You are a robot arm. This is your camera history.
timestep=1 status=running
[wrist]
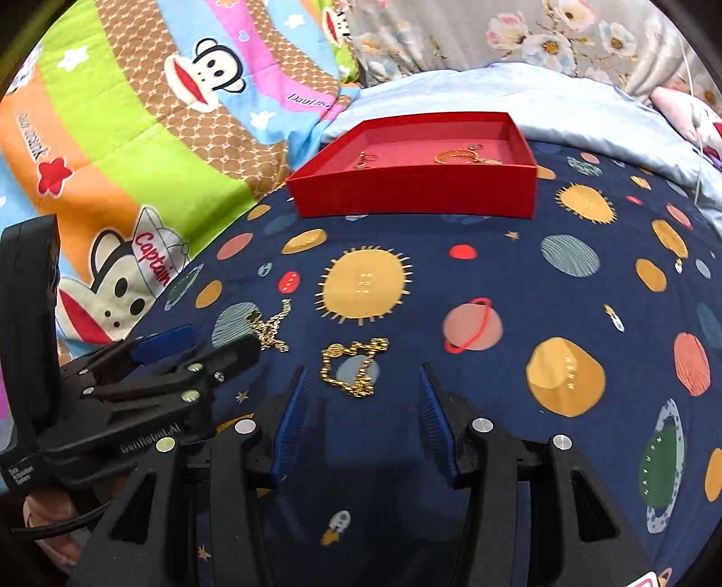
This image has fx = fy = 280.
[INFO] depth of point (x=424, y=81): 74.3 cm
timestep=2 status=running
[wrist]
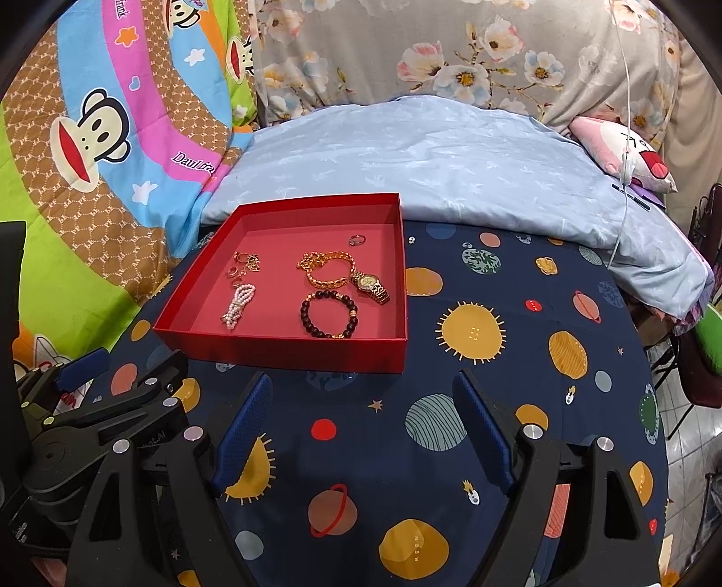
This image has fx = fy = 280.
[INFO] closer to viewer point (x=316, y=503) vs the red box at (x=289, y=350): Point (x=316, y=503)
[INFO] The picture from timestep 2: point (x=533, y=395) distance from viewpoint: 20.0 cm
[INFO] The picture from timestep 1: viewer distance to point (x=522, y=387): 12.2 cm
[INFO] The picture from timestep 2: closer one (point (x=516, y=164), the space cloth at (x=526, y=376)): The space cloth at (x=526, y=376)
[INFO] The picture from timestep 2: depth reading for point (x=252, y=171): 50.1 cm
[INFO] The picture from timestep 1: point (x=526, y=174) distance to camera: 17.4 cm
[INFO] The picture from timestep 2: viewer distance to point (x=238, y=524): 14.4 cm
